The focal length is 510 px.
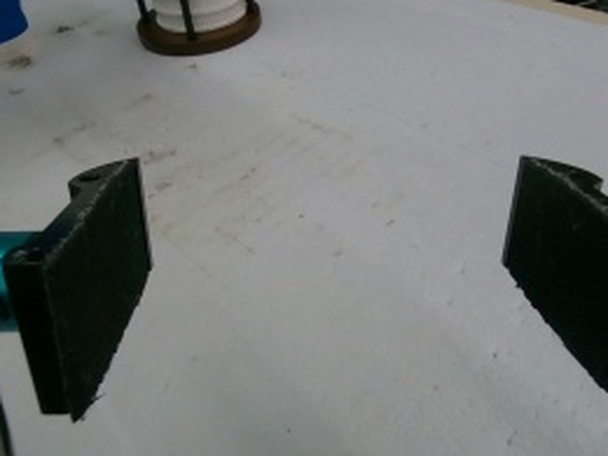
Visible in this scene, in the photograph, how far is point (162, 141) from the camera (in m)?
0.317

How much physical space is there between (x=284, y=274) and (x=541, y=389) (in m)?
0.111

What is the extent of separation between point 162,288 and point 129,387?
0.049 meters

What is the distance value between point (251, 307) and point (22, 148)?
0.682 ft

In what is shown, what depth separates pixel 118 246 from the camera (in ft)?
0.303

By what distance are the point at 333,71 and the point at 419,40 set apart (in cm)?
7.9

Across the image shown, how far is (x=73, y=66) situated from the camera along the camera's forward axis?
402 millimetres

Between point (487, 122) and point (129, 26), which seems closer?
point (487, 122)

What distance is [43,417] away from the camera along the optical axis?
0.189 m

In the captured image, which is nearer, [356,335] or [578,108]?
[356,335]

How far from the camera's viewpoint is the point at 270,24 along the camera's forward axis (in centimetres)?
43.7

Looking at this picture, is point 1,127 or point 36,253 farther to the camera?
point 1,127

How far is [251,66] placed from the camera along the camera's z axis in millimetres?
382

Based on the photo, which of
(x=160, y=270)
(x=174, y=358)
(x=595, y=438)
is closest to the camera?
(x=595, y=438)

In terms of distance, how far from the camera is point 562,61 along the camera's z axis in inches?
13.94

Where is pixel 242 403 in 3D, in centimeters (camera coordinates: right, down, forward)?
(-2.3, 6.5, 18.9)

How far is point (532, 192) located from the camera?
0.100 meters

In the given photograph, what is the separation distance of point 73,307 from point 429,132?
26.3 cm

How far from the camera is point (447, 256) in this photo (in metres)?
0.234

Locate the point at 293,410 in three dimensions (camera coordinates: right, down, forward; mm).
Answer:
(-4, 66, 185)

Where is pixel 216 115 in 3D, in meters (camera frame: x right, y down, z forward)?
(-0.058, -0.074, 0.334)

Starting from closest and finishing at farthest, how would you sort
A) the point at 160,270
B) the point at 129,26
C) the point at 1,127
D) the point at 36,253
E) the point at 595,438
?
the point at 36,253 → the point at 595,438 → the point at 160,270 → the point at 1,127 → the point at 129,26

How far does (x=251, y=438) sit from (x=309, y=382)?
1.16 inches
